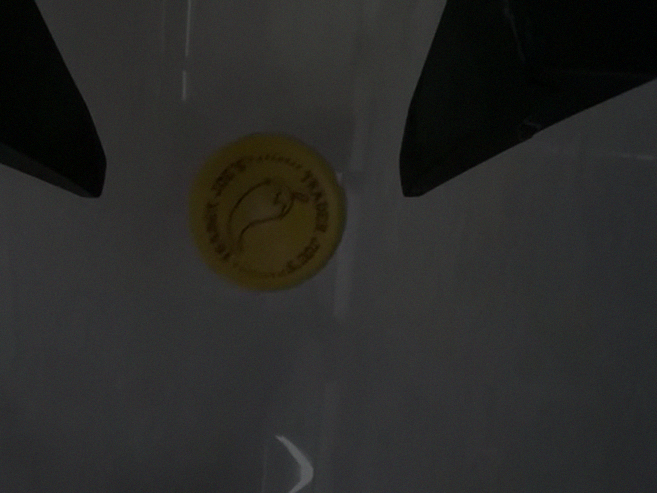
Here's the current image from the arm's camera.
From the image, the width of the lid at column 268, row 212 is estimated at 1.8 inches.
